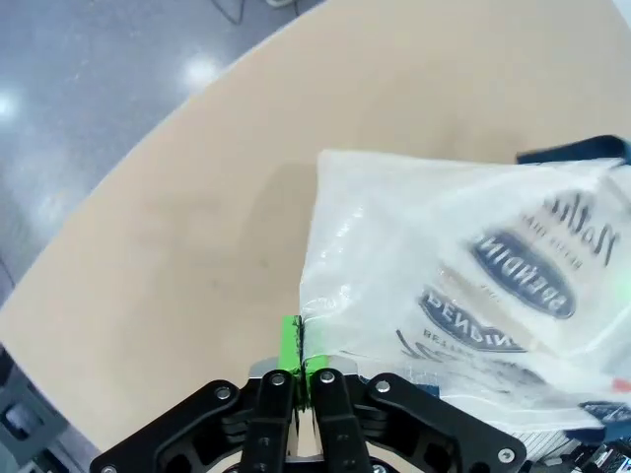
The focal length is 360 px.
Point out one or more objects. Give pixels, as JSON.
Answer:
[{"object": "shopping bag", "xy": [444, 247]}, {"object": "dark oval logo", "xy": [523, 271]}]

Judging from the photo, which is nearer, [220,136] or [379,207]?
[379,207]

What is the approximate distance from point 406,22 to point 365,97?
0.117 metres

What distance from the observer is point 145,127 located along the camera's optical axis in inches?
46.28

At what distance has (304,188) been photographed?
375mm

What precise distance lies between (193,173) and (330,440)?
334 millimetres

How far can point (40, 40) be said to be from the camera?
3.488 ft

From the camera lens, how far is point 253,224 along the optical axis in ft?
1.225

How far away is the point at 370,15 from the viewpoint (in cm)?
35.6

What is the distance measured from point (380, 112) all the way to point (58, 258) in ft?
1.350

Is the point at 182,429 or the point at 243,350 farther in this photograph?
the point at 243,350

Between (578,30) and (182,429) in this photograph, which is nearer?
(182,429)

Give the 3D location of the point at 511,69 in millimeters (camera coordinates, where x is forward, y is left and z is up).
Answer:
(385, -260, 228)

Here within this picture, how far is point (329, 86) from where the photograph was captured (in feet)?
1.191

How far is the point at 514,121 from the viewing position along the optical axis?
39.4 cm

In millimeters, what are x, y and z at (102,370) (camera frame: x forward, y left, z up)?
(372, 266, -161)

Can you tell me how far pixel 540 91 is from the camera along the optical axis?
1.294 feet

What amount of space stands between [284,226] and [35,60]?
1598mm
